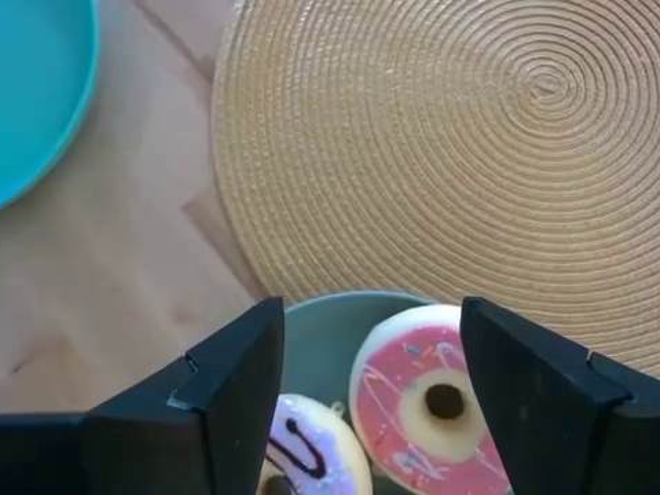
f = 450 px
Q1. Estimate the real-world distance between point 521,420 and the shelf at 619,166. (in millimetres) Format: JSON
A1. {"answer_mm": null}

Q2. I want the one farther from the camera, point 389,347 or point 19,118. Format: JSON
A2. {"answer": "point 19,118"}

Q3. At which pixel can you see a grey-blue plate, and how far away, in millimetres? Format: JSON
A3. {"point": [330, 323], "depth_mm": 215}

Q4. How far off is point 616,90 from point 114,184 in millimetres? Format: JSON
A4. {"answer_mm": 280}

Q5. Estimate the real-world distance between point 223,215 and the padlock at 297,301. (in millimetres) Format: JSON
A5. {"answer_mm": null}

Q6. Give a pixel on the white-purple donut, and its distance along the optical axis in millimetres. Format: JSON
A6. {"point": [303, 454], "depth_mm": 179}

